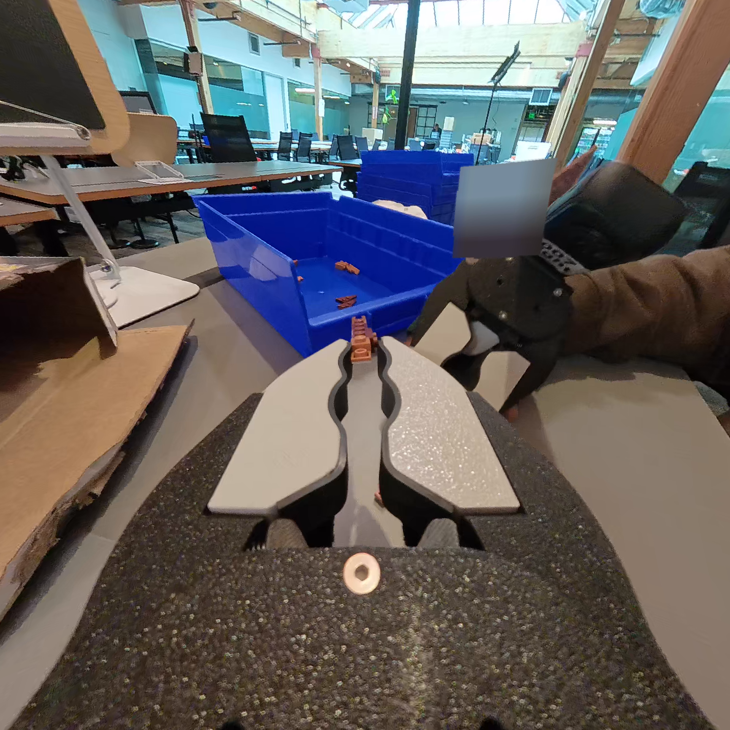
the surface at [173, 256] observed depth: 0.504 m
distant one of the blue bin @ [276, 272], the reddish-brown brick assembly @ [361, 343]: the blue bin
the surface at [230, 367] depth from viewpoint: 0.285 m
range to the surface at [25, 178]: 1.371 m
nearer to lens (the surface at [414, 220] / the surface at [157, 358]): the surface at [157, 358]
